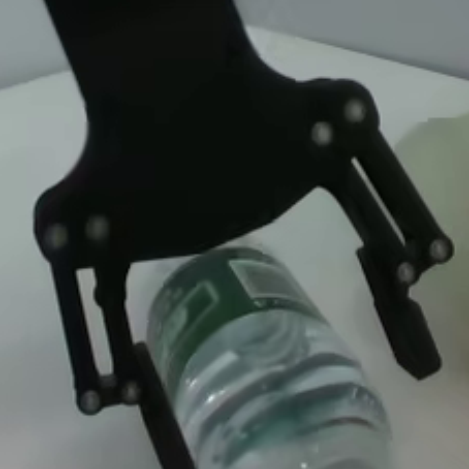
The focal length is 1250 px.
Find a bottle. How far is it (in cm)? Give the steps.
Location: (286, 401)
Edges: (196, 460), (376, 394)
Span in the image = √((376 − 196)² + (460 − 394)²) = 192 px
True span ≈ 5.5 cm
Distance = focal length × true span ÷ span in the image = 1250 × 5.5 ÷ 192 = 35.8 cm
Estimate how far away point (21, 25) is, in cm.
94.8
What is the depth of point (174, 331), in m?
0.411
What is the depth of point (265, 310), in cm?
39.2
